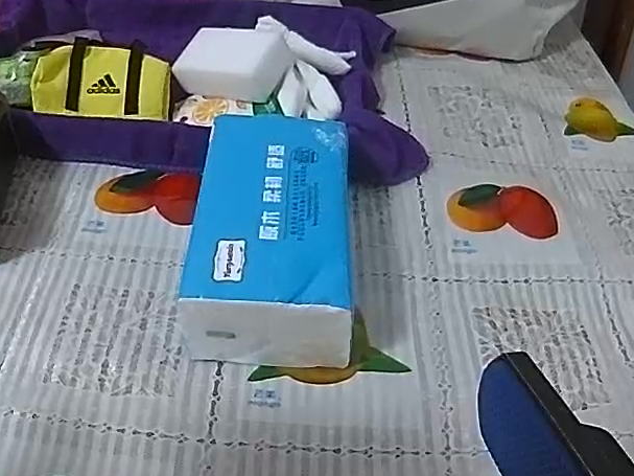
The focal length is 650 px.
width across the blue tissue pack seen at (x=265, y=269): 8 centimeters
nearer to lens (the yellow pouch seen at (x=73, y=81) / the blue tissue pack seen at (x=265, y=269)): The blue tissue pack
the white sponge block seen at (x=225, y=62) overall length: 9 centimeters
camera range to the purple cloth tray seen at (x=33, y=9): 61 centimeters
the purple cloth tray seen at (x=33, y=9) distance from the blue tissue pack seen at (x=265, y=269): 42 centimeters
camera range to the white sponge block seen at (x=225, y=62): 48 centimeters
